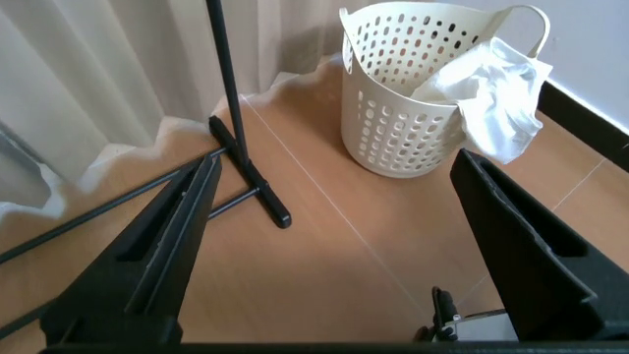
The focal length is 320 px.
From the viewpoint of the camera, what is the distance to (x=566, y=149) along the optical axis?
1.031 metres

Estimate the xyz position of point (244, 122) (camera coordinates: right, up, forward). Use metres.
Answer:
(-0.206, 0.170, 1.013)

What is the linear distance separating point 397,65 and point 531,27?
0.477 metres

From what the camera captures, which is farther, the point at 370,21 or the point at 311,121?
the point at 311,121

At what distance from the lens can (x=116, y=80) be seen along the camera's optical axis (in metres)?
0.720

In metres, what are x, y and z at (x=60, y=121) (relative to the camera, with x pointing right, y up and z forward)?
(-0.565, 0.125, 0.728)

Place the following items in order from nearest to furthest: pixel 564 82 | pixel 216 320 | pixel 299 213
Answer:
1. pixel 216 320
2. pixel 299 213
3. pixel 564 82

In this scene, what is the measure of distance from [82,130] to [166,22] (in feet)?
1.134

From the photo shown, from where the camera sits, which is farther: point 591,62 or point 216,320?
point 591,62

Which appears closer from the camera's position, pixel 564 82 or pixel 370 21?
pixel 370 21

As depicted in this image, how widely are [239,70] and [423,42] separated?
1.766ft

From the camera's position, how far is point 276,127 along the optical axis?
39.72 inches

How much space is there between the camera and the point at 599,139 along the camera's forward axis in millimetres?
1017

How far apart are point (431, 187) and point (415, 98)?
26.1cm

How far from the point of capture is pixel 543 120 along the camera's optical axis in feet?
3.593

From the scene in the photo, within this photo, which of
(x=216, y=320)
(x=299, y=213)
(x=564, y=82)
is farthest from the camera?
(x=564, y=82)

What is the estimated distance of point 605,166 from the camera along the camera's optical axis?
100.2cm

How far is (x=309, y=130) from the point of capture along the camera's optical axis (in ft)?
3.314

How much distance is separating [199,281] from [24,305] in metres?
0.366

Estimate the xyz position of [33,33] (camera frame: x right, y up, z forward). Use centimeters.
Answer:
(-51.3, 26.6, 60.2)

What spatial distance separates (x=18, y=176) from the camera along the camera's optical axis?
719 millimetres

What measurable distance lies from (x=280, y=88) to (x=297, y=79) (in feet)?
0.244

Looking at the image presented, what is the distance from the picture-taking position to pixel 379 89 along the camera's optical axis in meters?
0.645
